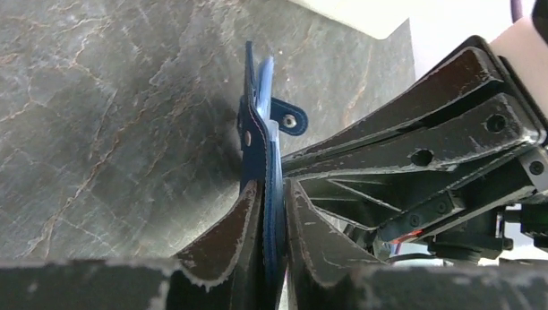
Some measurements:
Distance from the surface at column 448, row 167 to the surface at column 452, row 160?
Roughly 0.010 m.

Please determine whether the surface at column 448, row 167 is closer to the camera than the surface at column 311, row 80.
Yes.

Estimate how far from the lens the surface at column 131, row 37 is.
Roughly 0.193 m.

